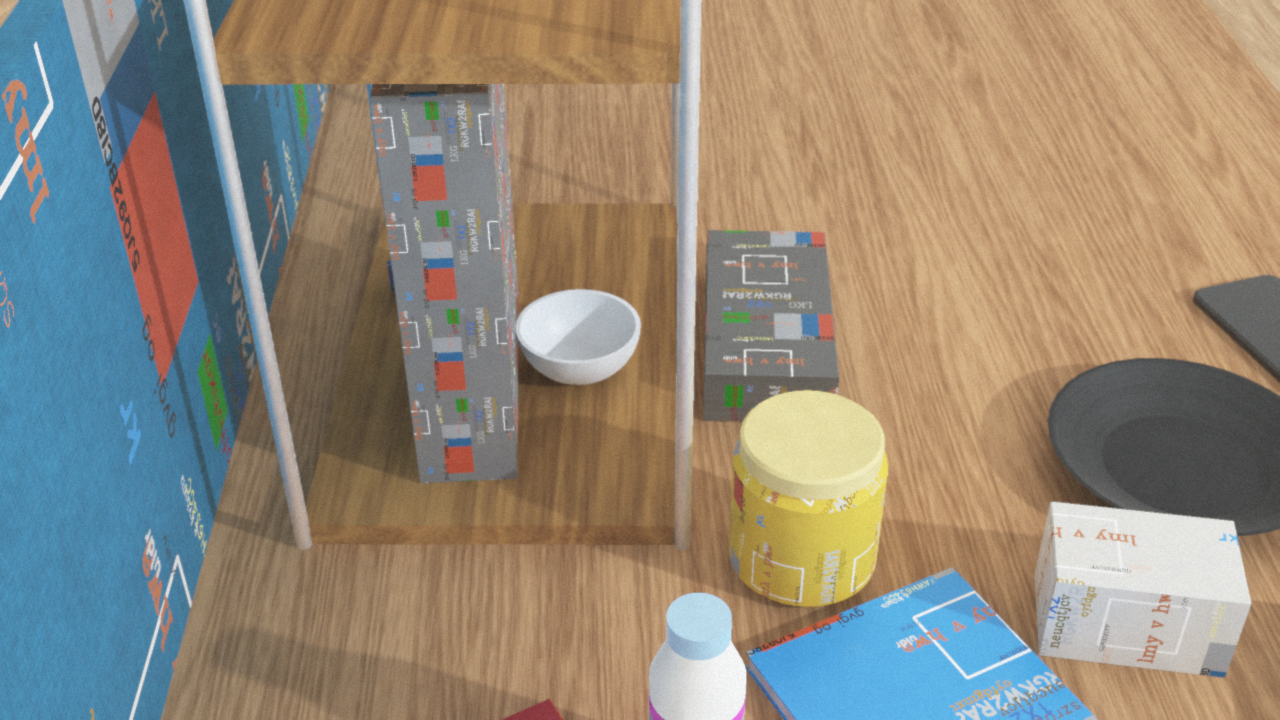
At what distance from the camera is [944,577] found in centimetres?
86.1

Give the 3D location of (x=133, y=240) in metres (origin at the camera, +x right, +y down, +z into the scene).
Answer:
(-0.266, -0.063, 0.777)

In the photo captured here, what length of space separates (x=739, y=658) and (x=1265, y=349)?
537mm

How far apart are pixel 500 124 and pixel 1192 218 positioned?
1.984 feet

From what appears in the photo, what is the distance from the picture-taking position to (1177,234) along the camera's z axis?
1172mm

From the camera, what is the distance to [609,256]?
112.3 cm

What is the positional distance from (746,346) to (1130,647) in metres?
0.314

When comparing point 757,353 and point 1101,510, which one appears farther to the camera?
point 757,353

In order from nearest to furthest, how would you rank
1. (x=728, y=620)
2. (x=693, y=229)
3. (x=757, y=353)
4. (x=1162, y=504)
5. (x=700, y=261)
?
1. (x=728, y=620)
2. (x=693, y=229)
3. (x=1162, y=504)
4. (x=757, y=353)
5. (x=700, y=261)

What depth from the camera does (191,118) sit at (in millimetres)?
897

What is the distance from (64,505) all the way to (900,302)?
63.7cm

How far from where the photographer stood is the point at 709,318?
3.335ft

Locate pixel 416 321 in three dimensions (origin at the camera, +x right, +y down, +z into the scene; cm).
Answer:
(-12.8, -2.2, 84.7)

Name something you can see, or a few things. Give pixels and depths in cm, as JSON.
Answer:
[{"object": "bowl", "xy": [578, 335], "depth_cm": 103.2}, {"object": "jar", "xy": [807, 498], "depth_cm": 80.6}]

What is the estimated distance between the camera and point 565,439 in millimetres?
955

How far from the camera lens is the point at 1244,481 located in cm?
93.7

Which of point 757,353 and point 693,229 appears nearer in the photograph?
point 693,229

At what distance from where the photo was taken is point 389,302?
1078 millimetres
